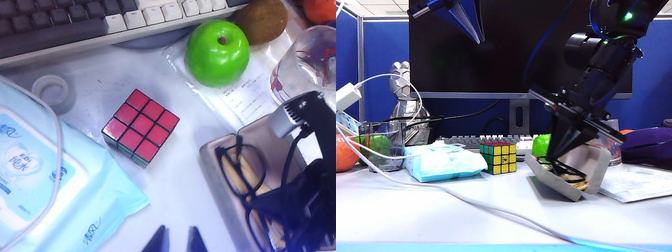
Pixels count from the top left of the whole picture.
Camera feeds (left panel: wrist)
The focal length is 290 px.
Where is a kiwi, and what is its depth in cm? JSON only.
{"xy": [263, 20], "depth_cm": 37.1}
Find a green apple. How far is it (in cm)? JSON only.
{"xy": [217, 52], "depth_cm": 32.9}
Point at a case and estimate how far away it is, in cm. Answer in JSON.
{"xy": [210, 165], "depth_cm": 34.6}
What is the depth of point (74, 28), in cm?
32.3
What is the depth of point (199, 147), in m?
0.365
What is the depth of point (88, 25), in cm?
32.8
